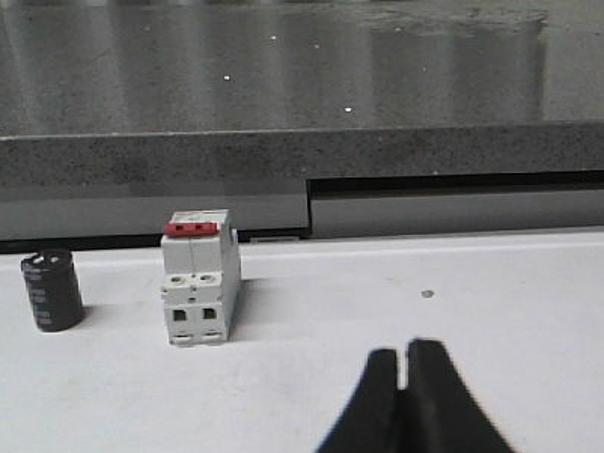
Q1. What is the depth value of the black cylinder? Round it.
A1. 47 cm

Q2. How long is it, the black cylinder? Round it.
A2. 5 cm

